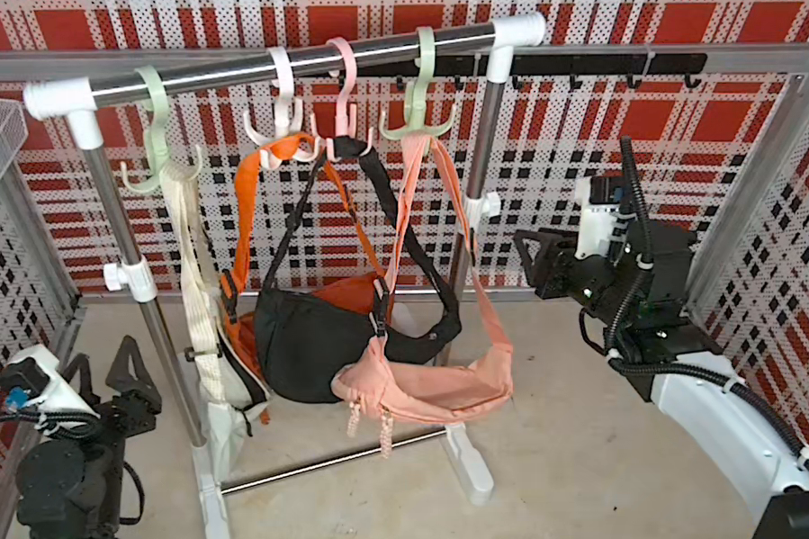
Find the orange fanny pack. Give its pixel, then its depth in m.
(242, 322), 0.834 m
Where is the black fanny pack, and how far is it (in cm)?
(303, 345), 83.4 cm
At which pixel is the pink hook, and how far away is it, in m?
(346, 124), 0.650 m
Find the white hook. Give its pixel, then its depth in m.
(288, 114), 0.646 m
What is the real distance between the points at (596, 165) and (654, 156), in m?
0.089
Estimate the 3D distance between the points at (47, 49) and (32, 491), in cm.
66.7
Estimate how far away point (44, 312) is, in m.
1.218
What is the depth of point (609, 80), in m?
0.958
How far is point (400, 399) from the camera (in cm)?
80.5
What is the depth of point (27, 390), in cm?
59.6
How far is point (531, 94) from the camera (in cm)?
97.7
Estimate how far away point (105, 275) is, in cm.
69.8
